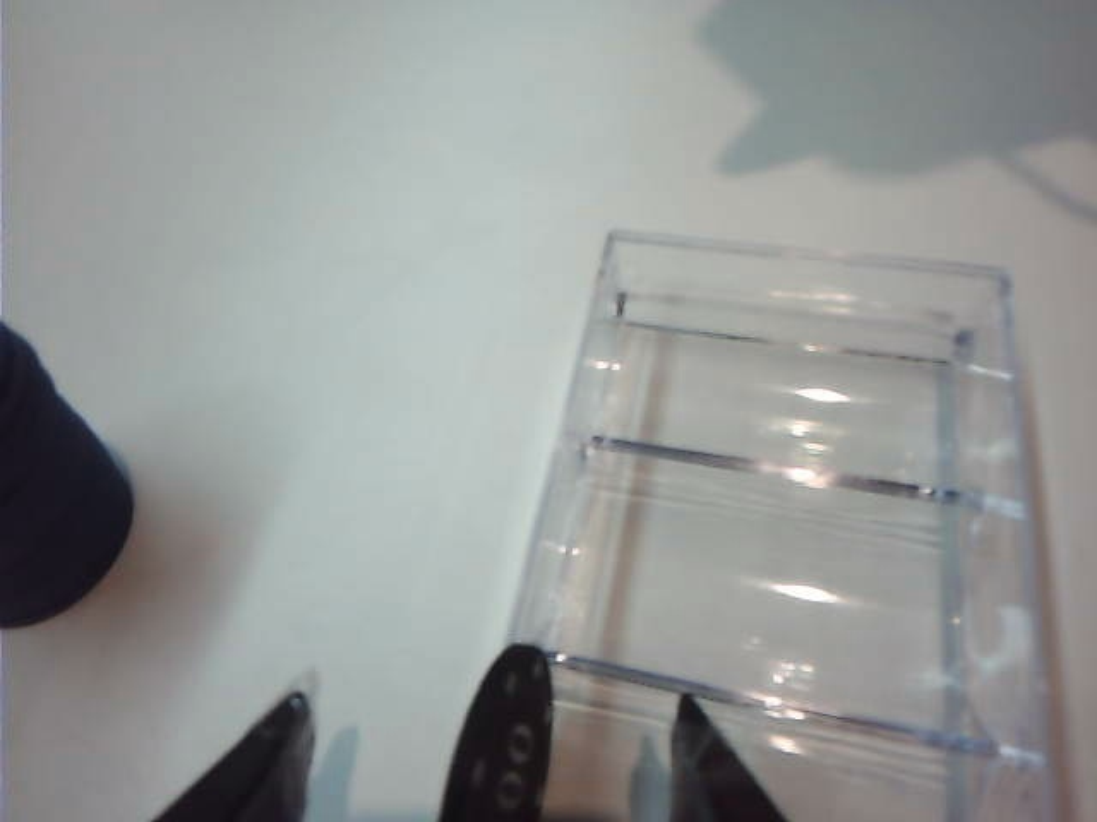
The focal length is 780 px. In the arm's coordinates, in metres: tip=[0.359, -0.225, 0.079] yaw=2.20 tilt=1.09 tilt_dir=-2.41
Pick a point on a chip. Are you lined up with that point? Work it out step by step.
Chip: at (506, 744)
Spot straight below the gripper: (496, 732)
Gap right in the image ≈ 0.000 m
Gap up in the image ≈ 0.000 m
Image right, in the arm's axes = (cos(yaw), sin(yaw)) = (cos(2.20), sin(2.20)) = (-0.589, 0.808)
Image up, in the arm's axes = (-sin(yaw), cos(yaw)) = (-0.808, -0.589)
Move = gap right * image right + gap up * image up = 0.000 * (-0.589, 0.808) + 0.000 * (-0.808, -0.589) = (0.000, 0.000) m
Target = tip + move = (0.359, -0.225) + (0.000, 0.000) = (0.359, -0.225) m
Length of the move = sqrt(0.000^2 + 0.000^2) = 0.000 m
Lined up (within 0.02 m)? 0.000 < 0.02, so yes
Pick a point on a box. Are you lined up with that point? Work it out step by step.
Box: at (806, 514)
Spot straight below the gripper: (496, 732)
Gap right in the image ≈ 0.047 m
Gap up in the image ≈ 0.046 m
Image right, in the arm's axes = (cos(yaw), sin(yaw)) = (cos(2.20), sin(2.20)) = (-0.589, 0.808)
Image up, in the arm's axes = (-sin(yaw), cos(yaw)) = (-0.808, -0.589)
Move = gap right * image right + gap up * image up = 0.047 * (-0.589, 0.808) + 0.046 * (-0.808, -0.589) = (-0.065, 0.011) m
Target = tip + move = (0.359, -0.225) + (-0.065, 0.011) = (0.294, -0.214) m
Length of the move = sqrt((-0.065)^2 + 0.011^2) = 0.066 m
Lined up (within 0.02 m)? 0.066 >= 0.02, so no
